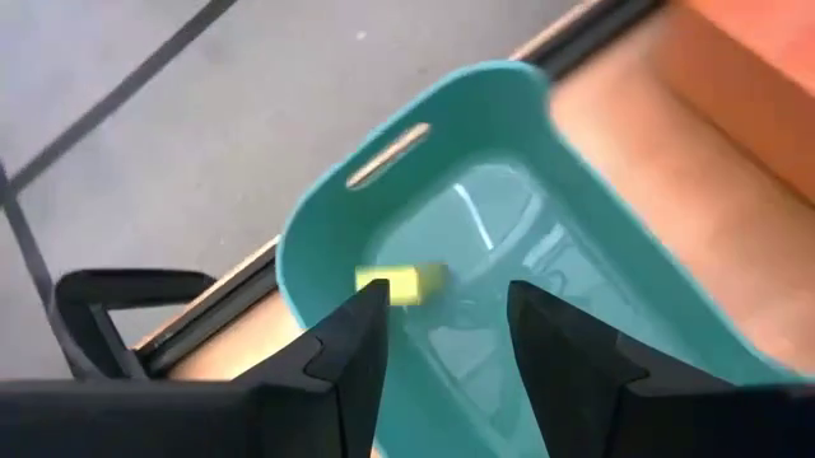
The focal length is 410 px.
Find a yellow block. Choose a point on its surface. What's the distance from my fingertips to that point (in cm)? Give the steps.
Where the fingertips would meet: at (449, 304), depth ≈ 11.0 cm
Yellow block: at (417, 280), depth ≈ 20.3 cm
Ahead = object depth - fingertip depth = 20.3 - 11.0 = 9.3 cm
Right of the fingertips ≈ -0.7 cm
Down from the fingertips ≈ 0.4 cm
Straight-line distance = √(ahead² + right² + down²) = √(9.3² + (-0.7)² + 0.4²) = 9.3 cm
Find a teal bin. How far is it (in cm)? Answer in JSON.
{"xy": [485, 201], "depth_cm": 24.3}
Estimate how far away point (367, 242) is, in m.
0.246
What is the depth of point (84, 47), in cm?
135.9
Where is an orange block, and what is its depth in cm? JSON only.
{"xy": [734, 56], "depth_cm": 16.4}
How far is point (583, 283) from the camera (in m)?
0.227
